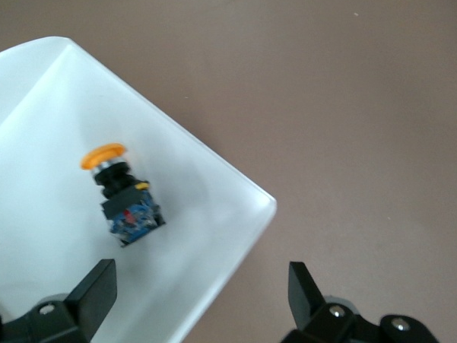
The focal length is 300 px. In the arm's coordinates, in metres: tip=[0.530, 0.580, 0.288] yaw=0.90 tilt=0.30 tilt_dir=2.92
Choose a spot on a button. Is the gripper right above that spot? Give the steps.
Button: at (122, 195)
Spot straight below the gripper: (225, 247)
Gap right in the picture ≈ -0.078 m
Gap up in the picture ≈ 0.045 m
Picture right, in the arm's axes = (cos(yaw), sin(yaw)) = (cos(0.90), sin(0.90)) = (0.622, 0.783)
Picture up, in the arm's axes = (-sin(yaw), cos(yaw)) = (-0.783, 0.622)
Move = gap right × picture right + gap up × picture up = -0.078 × (0.622, 0.783) + 0.045 × (-0.783, 0.622) = (-0.084, -0.033) m
New position = tip + move = (0.530, 0.580) + (-0.084, -0.033) = (0.446, 0.547) m
Distance to move = √((-0.084)² + (-0.033)²) = 0.090 m
Lined up (within 0.02 m)? 0.090 ≥ 0.02, so no
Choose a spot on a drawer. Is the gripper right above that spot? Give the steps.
Drawer: at (230, 183)
Spot straight below the gripper: (225, 247)
Gap right in the picture ≈ 0.006 m
Gap up in the picture ≈ 0.055 m
Picture right, in the arm's axes = (cos(yaw), sin(yaw)) = (cos(0.90), sin(0.90)) = (0.622, 0.783)
Picture up, in the arm's axes = (-sin(yaw), cos(yaw)) = (-0.783, 0.622)
Move = gap right × picture right + gap up × picture up = 0.006 × (0.622, 0.783) + 0.055 × (-0.783, 0.622) = (-0.039, 0.039) m
New position = tip + move = (0.530, 0.580) + (-0.039, 0.039) = (0.491, 0.619) m
Distance to move = √((-0.039)² + 0.039²) = 0.055 m
Lined up (within 0.02 m)? 0.055 ≥ 0.02, so no
